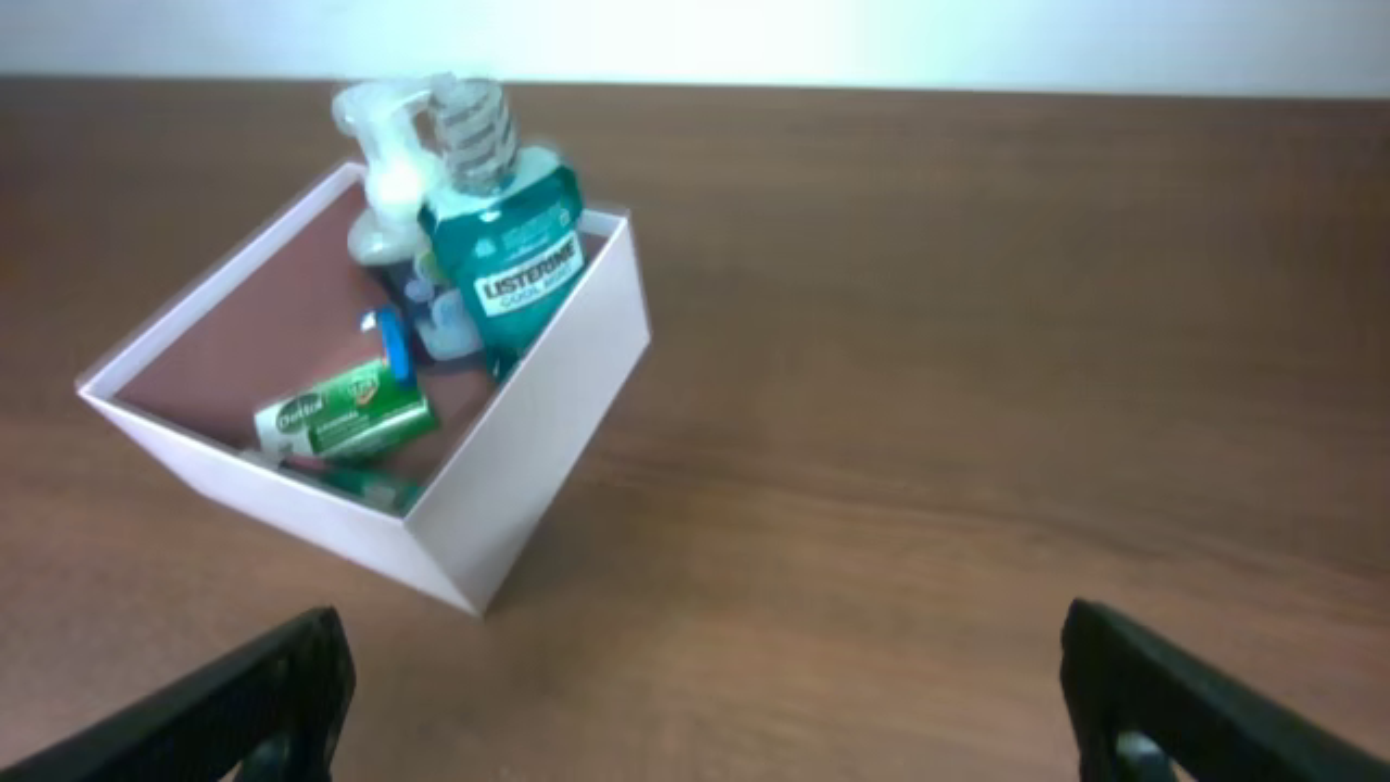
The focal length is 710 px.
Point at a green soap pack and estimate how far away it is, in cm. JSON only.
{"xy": [359, 413], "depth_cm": 38.1}
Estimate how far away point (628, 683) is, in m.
0.308
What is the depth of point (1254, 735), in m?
0.063
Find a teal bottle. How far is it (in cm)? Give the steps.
Location: (500, 220)
Edge pixels: (433, 248), (574, 176)
Size in the image = sqrt((574 - 433)**2 + (248 - 176)**2) = 158 px
Real size ~ 7.4 cm
Distance = focal length * real size / size in the image = 710 * 7.4 / 158 = 33.3 cm
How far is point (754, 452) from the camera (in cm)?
37.9
